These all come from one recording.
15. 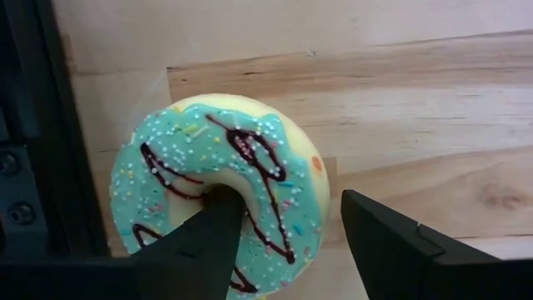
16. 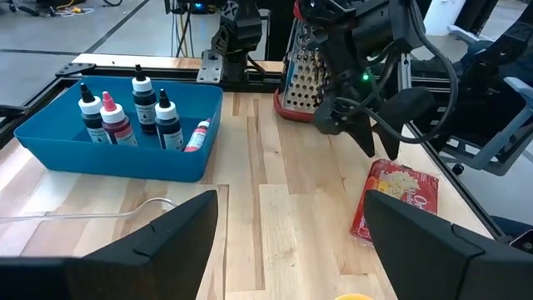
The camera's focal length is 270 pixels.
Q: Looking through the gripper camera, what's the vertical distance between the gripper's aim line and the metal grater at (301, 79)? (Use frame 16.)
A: 1.2 cm up
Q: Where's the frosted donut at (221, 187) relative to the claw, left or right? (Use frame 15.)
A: Left
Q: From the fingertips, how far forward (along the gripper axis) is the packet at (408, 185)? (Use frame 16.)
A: About 26.2 cm
